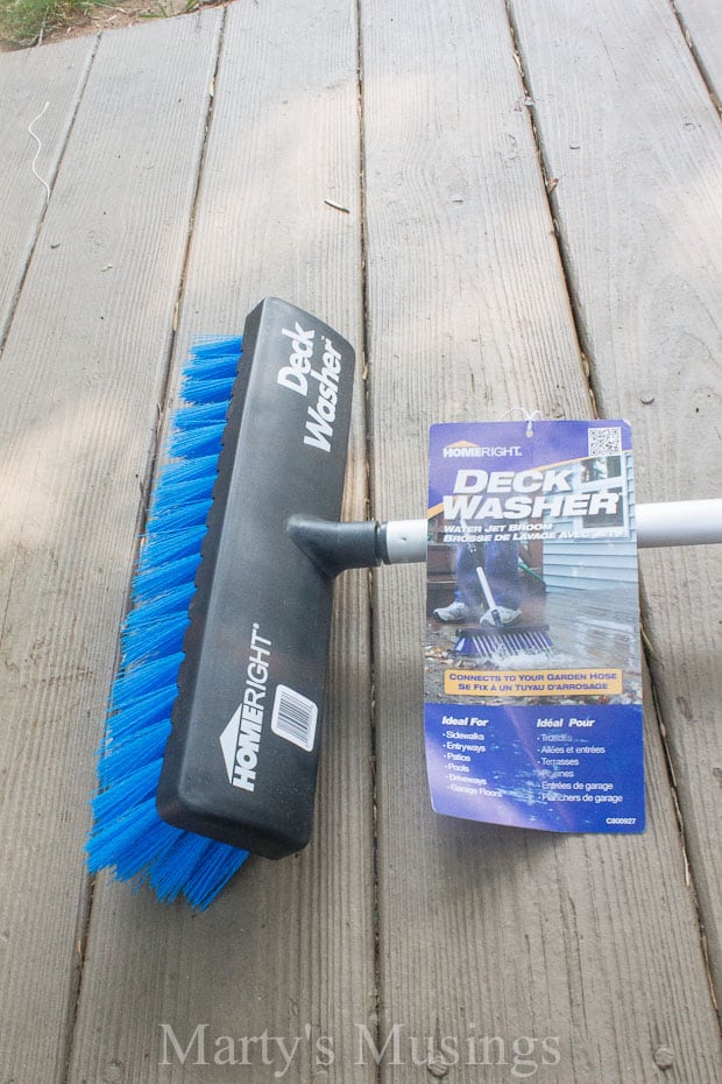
I need to know which of the black neck of brush and the point at (7, 421) is farther from the camera.
point at (7, 421)
What depth does the camera see the hang tag at (533, 627) at, in inches? Just the number.
25.9
Depth estimate for the black brush head, please. I need it in inches. Just the number.
25.8
Which is closer to the camera if you compare the point at (708, 759) and the point at (715, 384)?
point at (708, 759)
